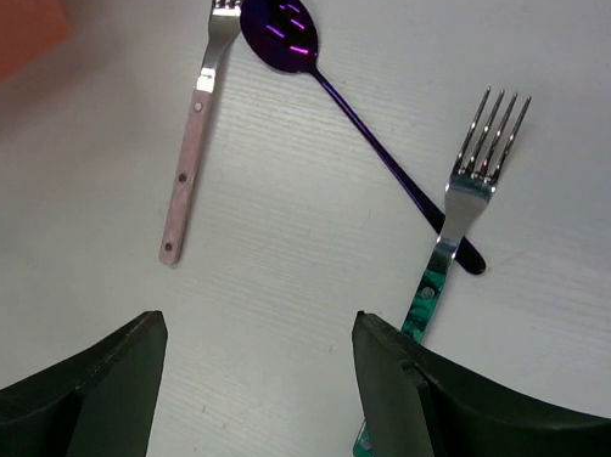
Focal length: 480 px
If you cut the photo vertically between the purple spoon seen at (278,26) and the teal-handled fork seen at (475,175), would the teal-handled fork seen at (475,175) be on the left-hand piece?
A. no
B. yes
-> A. no
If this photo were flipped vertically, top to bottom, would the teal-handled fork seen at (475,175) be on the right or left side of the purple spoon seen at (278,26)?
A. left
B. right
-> B. right
